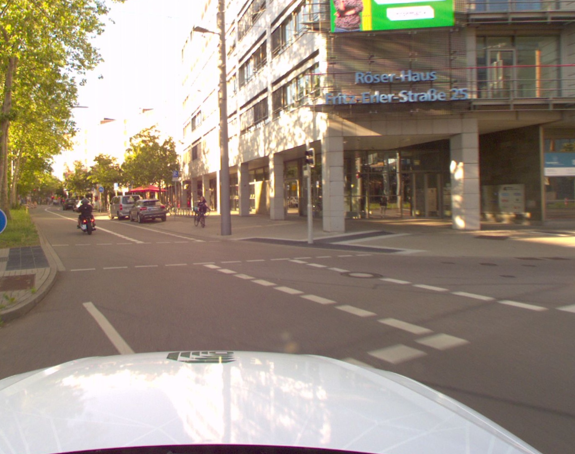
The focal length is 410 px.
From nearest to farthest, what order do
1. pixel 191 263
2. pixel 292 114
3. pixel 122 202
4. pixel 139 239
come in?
1. pixel 191 263
2. pixel 139 239
3. pixel 292 114
4. pixel 122 202

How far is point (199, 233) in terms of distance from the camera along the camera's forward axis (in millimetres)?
15364

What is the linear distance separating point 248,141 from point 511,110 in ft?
44.6

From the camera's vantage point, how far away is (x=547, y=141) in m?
20.3

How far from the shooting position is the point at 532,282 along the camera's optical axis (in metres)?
7.31

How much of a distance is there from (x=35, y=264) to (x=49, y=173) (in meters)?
68.7

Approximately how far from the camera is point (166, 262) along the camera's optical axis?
800cm

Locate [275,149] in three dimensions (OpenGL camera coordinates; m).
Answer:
(-0.86, 4.26, -22.76)

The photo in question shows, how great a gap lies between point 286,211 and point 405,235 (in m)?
12.4

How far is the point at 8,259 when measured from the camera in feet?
25.0

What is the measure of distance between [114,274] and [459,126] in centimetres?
1572

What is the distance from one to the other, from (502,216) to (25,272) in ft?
67.0

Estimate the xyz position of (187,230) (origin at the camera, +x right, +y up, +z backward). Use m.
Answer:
(-4.28, -0.15, -16.86)

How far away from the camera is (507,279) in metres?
7.58

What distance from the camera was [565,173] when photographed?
67.7 feet

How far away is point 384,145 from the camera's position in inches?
956

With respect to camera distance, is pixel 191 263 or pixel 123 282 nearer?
pixel 123 282

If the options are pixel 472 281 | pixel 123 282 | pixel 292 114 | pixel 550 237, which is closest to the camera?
pixel 123 282

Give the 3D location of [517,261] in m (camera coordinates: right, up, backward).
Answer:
(4.56, -0.65, -9.85)

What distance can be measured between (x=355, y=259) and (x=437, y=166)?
1647 cm

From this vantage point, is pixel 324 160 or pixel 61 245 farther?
pixel 324 160

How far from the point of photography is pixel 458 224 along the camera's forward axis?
58.7 ft

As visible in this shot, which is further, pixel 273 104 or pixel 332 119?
pixel 273 104
